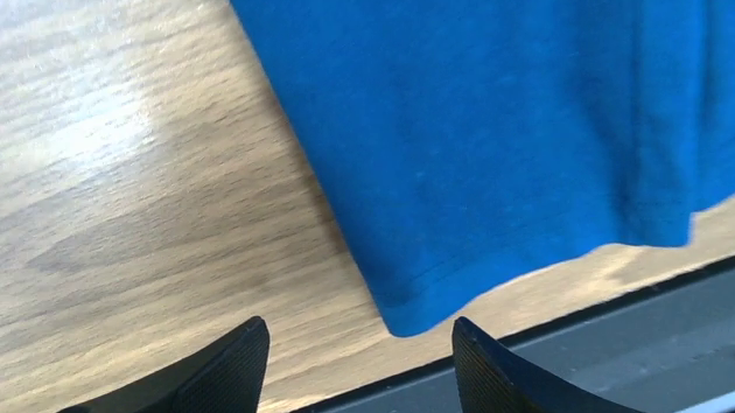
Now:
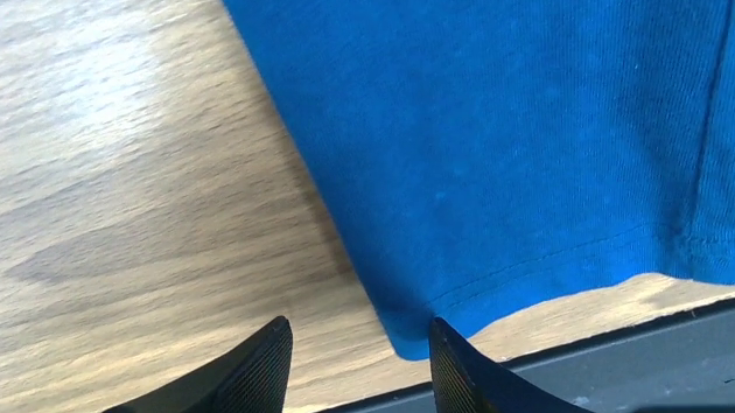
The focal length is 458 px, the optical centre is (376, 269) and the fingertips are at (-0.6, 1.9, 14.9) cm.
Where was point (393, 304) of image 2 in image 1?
[384, 283]
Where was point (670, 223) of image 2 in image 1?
[620, 193]
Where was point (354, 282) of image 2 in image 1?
[347, 264]
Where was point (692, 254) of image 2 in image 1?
[642, 219]
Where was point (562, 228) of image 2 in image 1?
[529, 202]
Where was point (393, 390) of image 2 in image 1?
[386, 377]
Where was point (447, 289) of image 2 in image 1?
[431, 265]
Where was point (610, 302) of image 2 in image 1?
[579, 278]
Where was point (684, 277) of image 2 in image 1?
[639, 244]
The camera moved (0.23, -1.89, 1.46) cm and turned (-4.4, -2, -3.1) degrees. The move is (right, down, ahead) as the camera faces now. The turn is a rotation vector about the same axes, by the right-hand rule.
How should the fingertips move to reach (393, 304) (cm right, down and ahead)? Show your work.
Match in image 1: (384, 283)
Lens distortion: small
With the camera's turn undone = (384, 283) rotated by (4.4, 2, 3.1) degrees = (400, 249)
Shift in y = 249 - 304 = -55 px
Pixels from centre = 249 - 269 = -20 px
Depth = (focal length × move down - pixels from centre × move ahead) / shift = (458 × (-1.89) - (-20) × 1.46) / (-55) = (-865.62 - (-29.2)) / (-55) = -836.42 / (-55) = 15.2 cm
Right of the camera = (x - centre x) × depth / focal length = (393 - 376) × 15.2 / 458 = 0.6 cm
Down from the camera = (y - centre y) × depth / focal length = (304 - 269) × 15.2 / 458 = 1.2 cm
Offset = (right, down, depth) - fingertips = (0.6, 1.2, 15.2) - (-0.6, 1.9, 14.9) = (1.2, -0.7, 0.3) cm
Is that point where the fingertips would close? maybe
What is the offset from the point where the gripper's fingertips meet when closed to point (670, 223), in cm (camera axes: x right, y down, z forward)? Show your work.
Match in image 1: (620, 193)
Lens distortion: small
With the camera's turn undone = (620, 193) rotated by (4.4, 2, 3.1) degrees = (650, 169)
Shift in y = 169 - 223 = -54 px
Pixels from centre = 169 - 269 = -100 px
Depth = (focal length × move down - pixels from centre × move ahead) / shift = (458 × (-1.89) - (-100) × 1.46) / (-54) = (-865.62 - (-146)) / (-54) = -719.62 / (-54) = 13.3 cm
Right of the camera = (x - centre x) × depth / focal length = (670 - 376) × 13.3 / 458 = 8.5 cm
Down from the camera = (y - centre y) × depth / focal length = (223 - 269) × 13.3 / 458 = -1.3 cm
Offset = (right, down, depth) - fingertips = (8.5, -1.3, 13.3) - (-0.6, 1.9, 14.9) = (9.1, -3.2, -1.6) cm
Is that point where the fingertips would close? no
